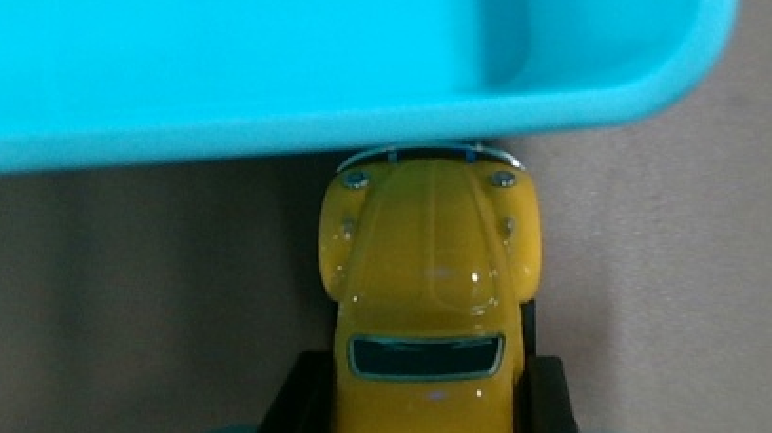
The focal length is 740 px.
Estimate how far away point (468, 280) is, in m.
0.14
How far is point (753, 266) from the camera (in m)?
0.17
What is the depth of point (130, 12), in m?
0.17
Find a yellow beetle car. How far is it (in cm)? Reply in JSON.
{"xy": [428, 247], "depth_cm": 13.9}
